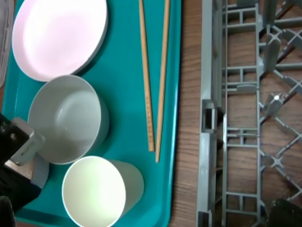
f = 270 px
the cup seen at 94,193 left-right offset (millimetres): 50 left
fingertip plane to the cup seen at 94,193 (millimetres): 156
